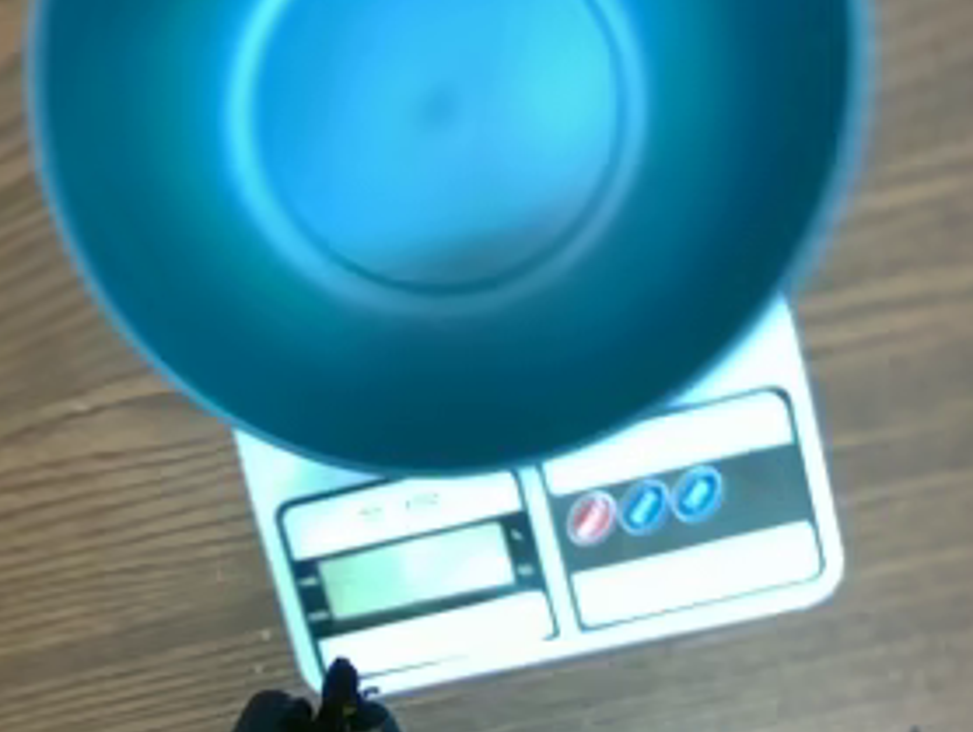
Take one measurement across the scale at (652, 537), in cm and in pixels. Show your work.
True size ≈ 15.3 cm
Edge pixels: (273, 581), (821, 448)
Apparent size = √((821 - 273)² + (581 - 448)²) = 564 px
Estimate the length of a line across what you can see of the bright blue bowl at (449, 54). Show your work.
True size ≈ 16.5 cm
Edge pixels: (33, 94), (862, 94)
Apparent size = 862 - 33 = 829 px
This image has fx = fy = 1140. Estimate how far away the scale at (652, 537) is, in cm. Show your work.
Depth = focal length × true size / apparent size = 1140 × 15.3 / 564 = 30.9 cm
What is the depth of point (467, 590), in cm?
31.6
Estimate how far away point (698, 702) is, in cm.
32.5
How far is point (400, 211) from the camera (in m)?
0.295
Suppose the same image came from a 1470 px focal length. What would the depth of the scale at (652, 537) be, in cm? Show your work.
Depth = focal length × true size / apparent size = 1470 × 15.3 / 564 = 39.9 cm
